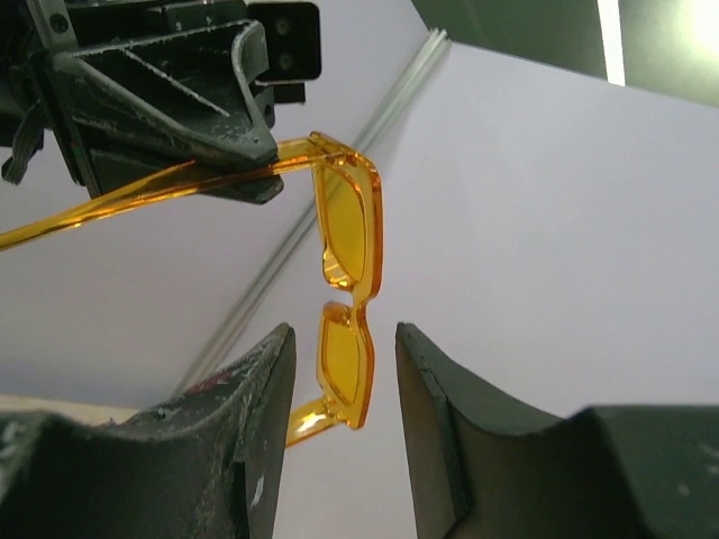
Of the point at <629, 24> and the point at <158, 45>, the one in front from the camera's view is the point at <158, 45>.
Of the point at <456, 104> and the point at <321, 203>, the one in front from the camera's view is the point at <321, 203>.
Of the point at <18, 94> and the point at <6, 299>, the one in front from the camera's view is the point at <18, 94>.
The direct distance between the point at <158, 45> and the point at <87, 29> works out to 2.5 centimeters.
The Euclidean distance from the point at <456, 104> to the point at <629, 24> measures 162.3 centimeters.
